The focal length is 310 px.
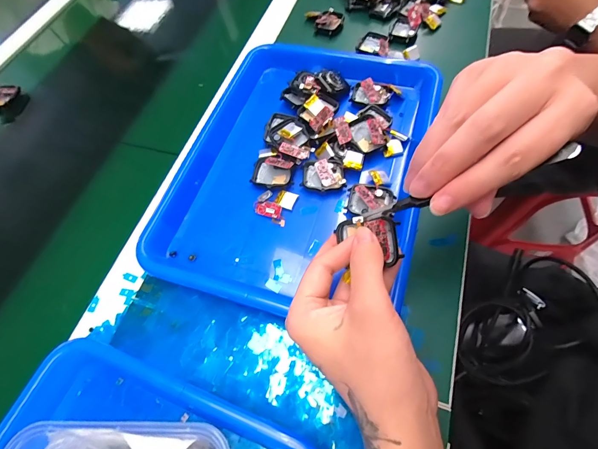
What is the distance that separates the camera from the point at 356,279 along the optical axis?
187mm

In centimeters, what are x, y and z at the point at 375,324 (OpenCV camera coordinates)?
(4.2, 5.5, 17.0)

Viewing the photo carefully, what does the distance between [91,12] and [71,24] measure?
2.89 inches

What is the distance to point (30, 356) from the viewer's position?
932 millimetres

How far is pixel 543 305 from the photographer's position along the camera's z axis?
411 millimetres

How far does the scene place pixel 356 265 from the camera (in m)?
0.19

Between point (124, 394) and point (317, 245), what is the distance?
21.2cm

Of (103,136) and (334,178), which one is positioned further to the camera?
(103,136)

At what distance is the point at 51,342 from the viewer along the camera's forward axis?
98.5 centimetres

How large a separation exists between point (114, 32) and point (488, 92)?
4.199ft

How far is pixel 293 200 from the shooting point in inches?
13.03

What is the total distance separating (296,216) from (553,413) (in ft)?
0.98

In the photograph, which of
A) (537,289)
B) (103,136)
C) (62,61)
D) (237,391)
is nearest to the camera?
(237,391)

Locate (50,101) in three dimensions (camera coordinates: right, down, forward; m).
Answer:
(-0.866, -0.429, 1.109)

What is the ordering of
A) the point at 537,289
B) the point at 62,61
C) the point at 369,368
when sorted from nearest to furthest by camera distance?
the point at 369,368 → the point at 537,289 → the point at 62,61

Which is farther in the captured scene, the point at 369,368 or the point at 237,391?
the point at 237,391

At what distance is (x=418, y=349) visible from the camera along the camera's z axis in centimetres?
27.1

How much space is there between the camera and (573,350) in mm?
300

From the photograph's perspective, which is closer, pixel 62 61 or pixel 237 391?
pixel 237 391

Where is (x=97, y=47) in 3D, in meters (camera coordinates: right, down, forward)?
(-0.681, -0.597, 1.074)

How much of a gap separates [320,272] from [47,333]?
1.16 m

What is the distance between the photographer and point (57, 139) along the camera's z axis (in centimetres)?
114.7

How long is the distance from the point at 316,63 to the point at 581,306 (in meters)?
0.45
